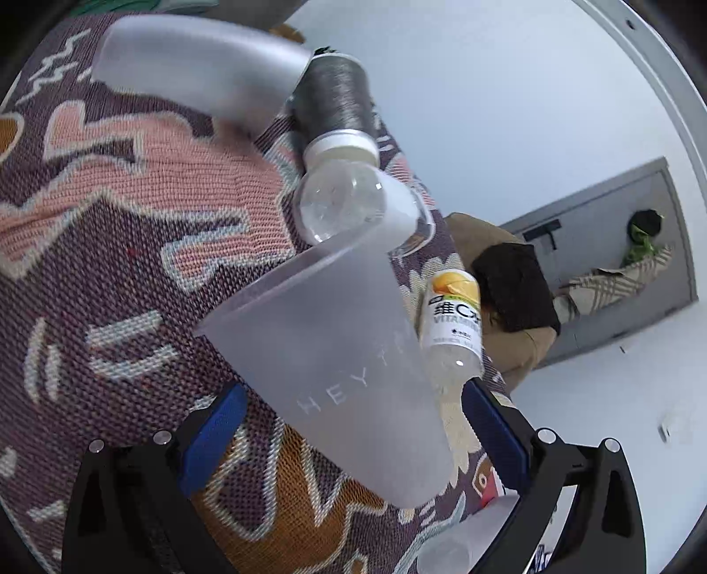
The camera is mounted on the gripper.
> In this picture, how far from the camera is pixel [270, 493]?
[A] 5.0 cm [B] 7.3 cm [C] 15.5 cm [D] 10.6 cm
[D]
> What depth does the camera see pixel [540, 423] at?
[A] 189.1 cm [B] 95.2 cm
[B]
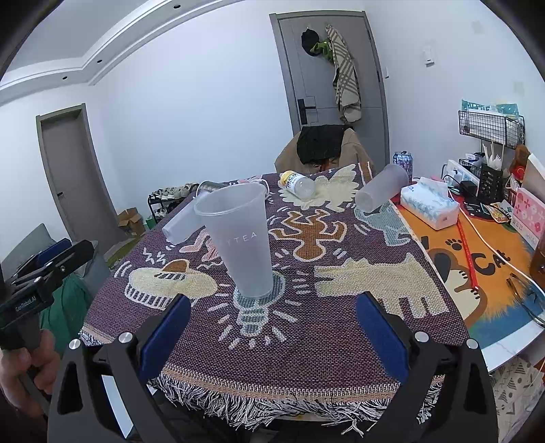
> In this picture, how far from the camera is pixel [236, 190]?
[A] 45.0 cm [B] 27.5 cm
[B]
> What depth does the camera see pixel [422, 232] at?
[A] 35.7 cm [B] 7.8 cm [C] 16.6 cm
[A]
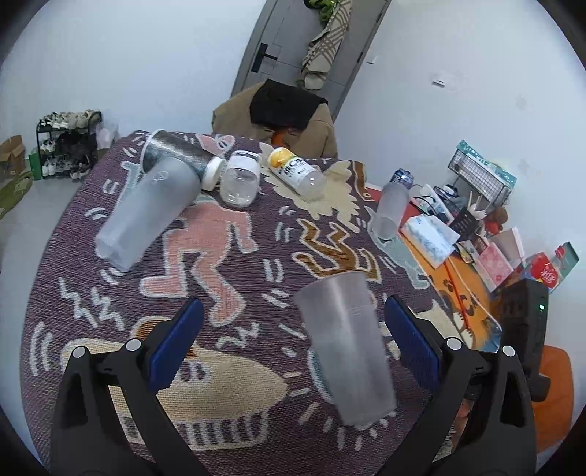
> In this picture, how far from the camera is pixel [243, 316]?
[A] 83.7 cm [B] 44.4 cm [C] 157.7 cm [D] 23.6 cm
[D]
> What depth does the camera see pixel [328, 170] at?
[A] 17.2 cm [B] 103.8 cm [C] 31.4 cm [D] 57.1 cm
[D]
